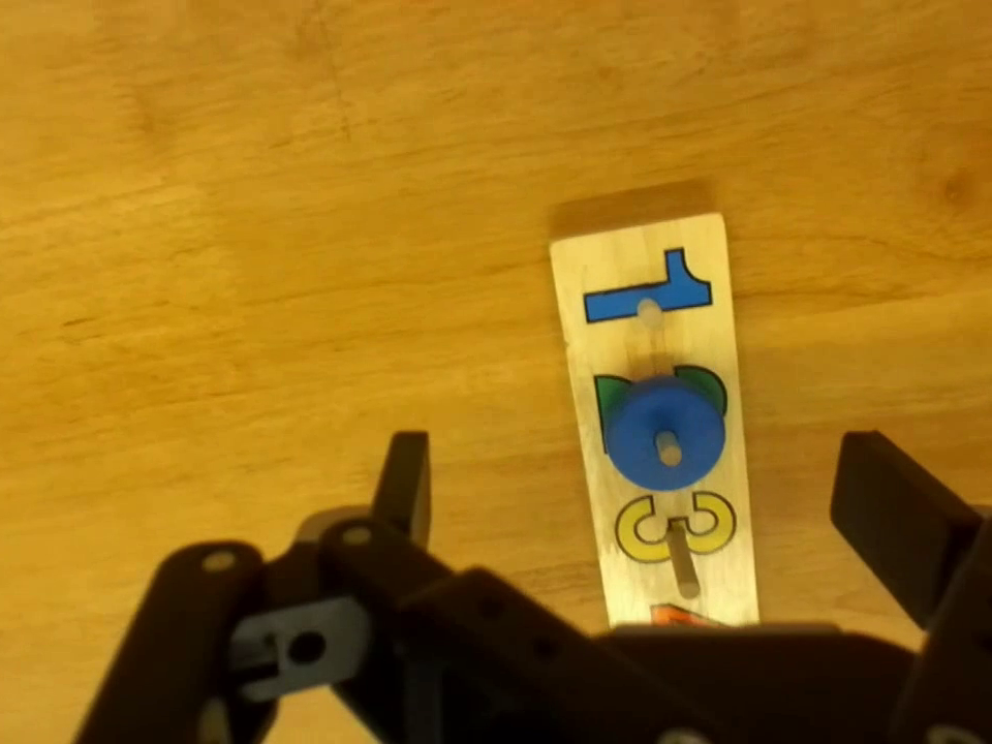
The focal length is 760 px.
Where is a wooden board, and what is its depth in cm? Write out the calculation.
Location: (626, 347)
Edge pixels: (581, 439), (742, 416)
Size in the image = sqrt((742 - 581)^2 + (439 - 416)^2) = 163 px
Physical size: about 5.4 cm
Distance from the camera = focal length * physical size / size in the image = 760 * 5.4 / 163 = 25.2 cm
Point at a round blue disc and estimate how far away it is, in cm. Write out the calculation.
Location: (668, 406)
Edge pixels: (627, 479), (702, 391)
Size in the image = sqrt((702 - 627)^2 + (479 - 391)^2) = 116 px
Physical size: about 3.8 cm
Distance from the camera = focal length * physical size / size in the image = 760 * 3.8 / 116 = 24.9 cm
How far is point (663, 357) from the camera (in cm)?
24.8
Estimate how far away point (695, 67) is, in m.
0.23
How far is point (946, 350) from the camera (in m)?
0.25
